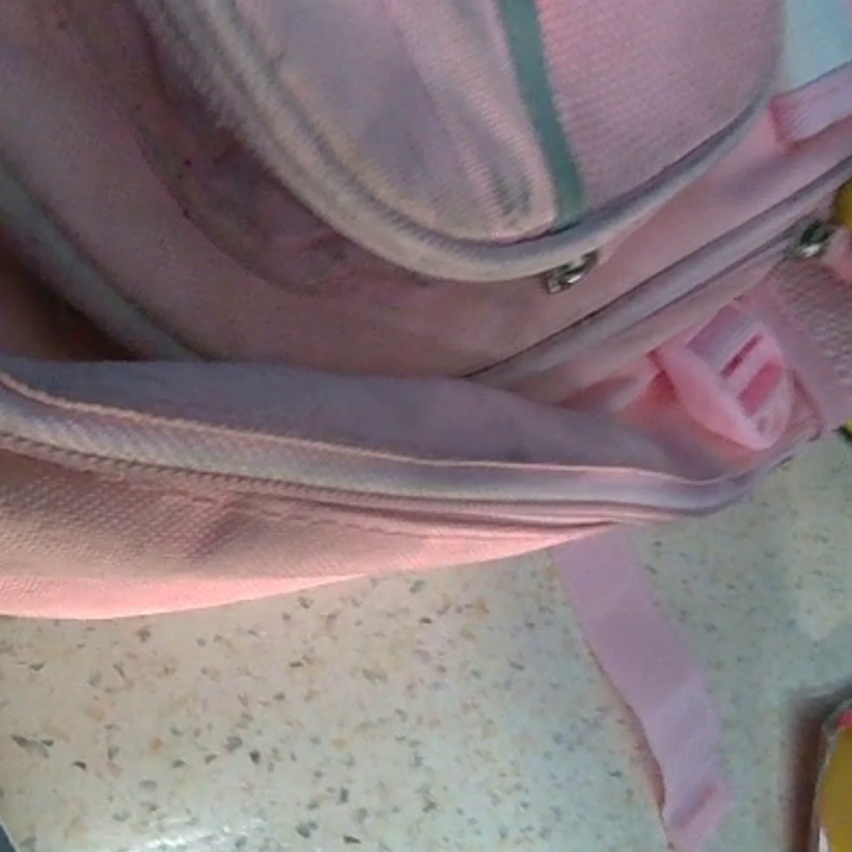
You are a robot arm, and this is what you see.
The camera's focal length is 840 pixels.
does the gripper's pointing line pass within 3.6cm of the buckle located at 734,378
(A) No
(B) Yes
(A)
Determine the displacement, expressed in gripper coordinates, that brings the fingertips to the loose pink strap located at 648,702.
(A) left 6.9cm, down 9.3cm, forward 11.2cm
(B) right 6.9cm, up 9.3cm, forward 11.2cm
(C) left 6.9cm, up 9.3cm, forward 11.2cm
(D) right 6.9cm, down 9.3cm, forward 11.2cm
(D)
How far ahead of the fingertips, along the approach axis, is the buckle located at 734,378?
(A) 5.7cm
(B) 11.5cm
(B)
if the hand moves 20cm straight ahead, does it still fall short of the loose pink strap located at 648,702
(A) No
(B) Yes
(A)
